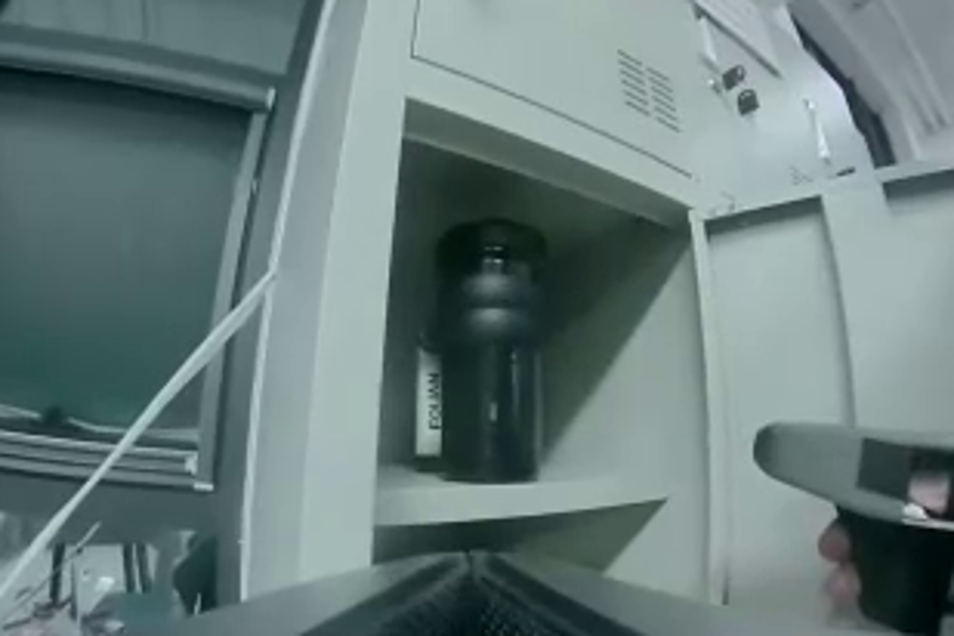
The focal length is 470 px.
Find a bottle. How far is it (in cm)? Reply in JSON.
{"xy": [486, 353], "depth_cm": 31.9}
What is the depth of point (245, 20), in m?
1.128
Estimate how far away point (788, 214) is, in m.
0.315
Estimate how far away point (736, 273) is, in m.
0.342
